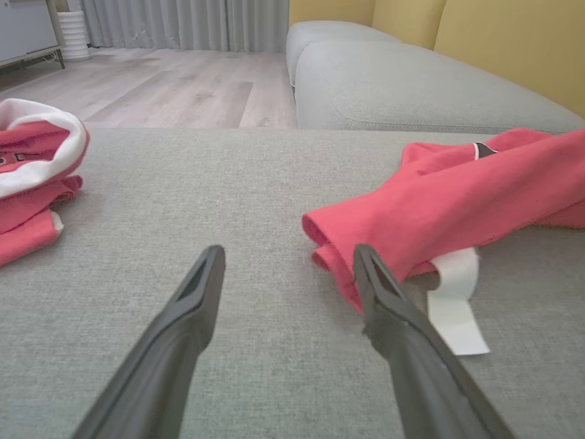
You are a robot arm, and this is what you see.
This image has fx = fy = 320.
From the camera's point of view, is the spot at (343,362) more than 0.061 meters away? yes
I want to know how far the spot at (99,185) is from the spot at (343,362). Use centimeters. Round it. 25 centimeters
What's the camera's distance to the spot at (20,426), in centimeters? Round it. 13 centimeters
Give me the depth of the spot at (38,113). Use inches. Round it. 9 inches
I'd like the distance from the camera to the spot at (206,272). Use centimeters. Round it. 9 centimeters
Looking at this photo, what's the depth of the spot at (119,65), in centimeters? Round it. 254 centimeters
